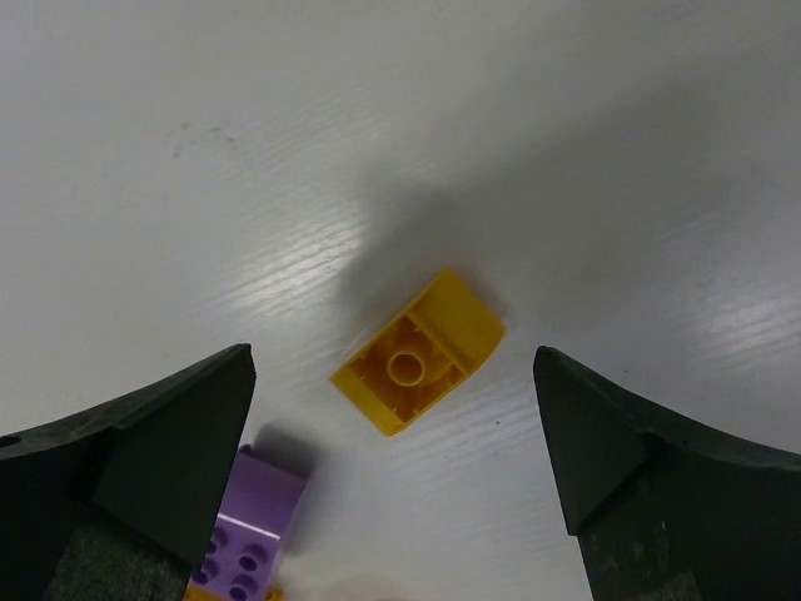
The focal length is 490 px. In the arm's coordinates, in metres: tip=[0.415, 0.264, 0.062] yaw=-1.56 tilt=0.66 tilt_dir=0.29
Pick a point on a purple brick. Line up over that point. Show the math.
Purple brick: at (263, 495)
Where the gripper would land: (407, 338)
Gap right in the image ≈ -0.053 m
Gap up in the image ≈ -0.061 m
Image right, in the arm's axes = (cos(yaw), sin(yaw)) = (cos(-1.56), sin(-1.56)) = (0.011, -1.000)
Image up, in the arm's axes = (-sin(yaw), cos(yaw)) = (1.000, 0.011)
Move = gap right * image right + gap up * image up = -0.053 * (0.011, -1.000) + (-0.061) * (1.000, 0.011) = (-0.062, 0.052) m
New position = tip + move = (0.415, 0.264) + (-0.062, 0.052) = (0.353, 0.316) m
Distance to move = sqrt((-0.062)^2 + 0.052^2) = 0.081 m
Already lined up (within 0.02 m)? 0.081 >= 0.02, so no
